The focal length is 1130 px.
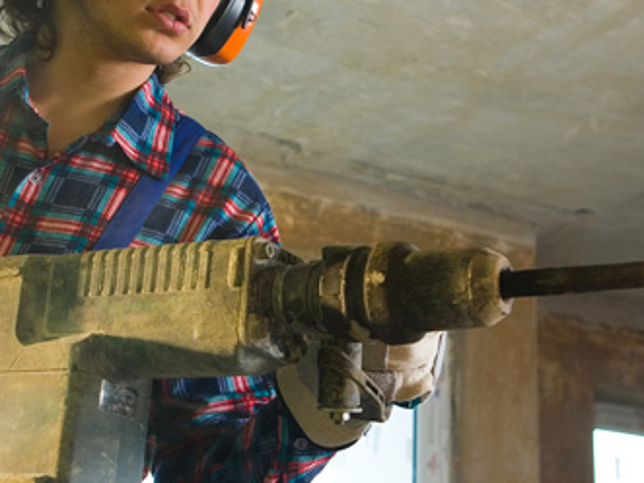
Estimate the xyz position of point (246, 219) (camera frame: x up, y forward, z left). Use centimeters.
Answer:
(4, 178, 12)

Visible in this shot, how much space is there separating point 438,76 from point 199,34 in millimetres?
2008

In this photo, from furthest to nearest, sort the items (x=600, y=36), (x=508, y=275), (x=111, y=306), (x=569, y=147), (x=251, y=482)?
(x=569, y=147) → (x=600, y=36) → (x=251, y=482) → (x=111, y=306) → (x=508, y=275)

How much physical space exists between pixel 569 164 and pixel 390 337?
339 centimetres

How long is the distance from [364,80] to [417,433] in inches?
60.5

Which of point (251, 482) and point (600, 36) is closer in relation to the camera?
point (251, 482)

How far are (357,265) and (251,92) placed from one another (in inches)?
108

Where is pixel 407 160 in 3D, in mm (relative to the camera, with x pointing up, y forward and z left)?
(310, 4348, -328)

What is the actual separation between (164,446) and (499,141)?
8.91 feet

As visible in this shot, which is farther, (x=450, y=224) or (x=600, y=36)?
(x=450, y=224)

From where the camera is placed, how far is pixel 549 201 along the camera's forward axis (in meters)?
4.75

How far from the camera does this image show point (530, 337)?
4.76 meters

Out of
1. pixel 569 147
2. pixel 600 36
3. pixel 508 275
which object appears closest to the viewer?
pixel 508 275

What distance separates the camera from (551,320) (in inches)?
227

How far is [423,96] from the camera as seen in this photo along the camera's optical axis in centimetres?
383

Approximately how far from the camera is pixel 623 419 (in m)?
6.16

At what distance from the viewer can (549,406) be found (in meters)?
5.69

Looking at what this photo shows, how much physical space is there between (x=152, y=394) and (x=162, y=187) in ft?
1.16

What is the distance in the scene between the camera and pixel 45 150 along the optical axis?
1.67 metres

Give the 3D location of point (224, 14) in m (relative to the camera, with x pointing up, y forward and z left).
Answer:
(0.37, 1.84, 0.16)

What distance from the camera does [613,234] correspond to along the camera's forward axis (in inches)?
203

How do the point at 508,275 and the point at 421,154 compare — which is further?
the point at 421,154

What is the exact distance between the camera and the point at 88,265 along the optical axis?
4.29 ft
